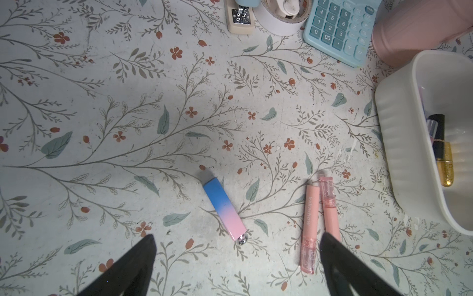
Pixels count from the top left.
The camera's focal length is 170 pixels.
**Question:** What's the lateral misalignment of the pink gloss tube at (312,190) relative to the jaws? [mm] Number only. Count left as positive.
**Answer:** -104

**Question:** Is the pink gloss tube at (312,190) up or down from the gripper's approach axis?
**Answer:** down

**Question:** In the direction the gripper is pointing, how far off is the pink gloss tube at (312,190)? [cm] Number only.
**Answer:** 11.4

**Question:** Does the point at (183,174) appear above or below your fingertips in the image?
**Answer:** above

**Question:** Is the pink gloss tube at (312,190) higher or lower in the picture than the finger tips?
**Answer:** higher

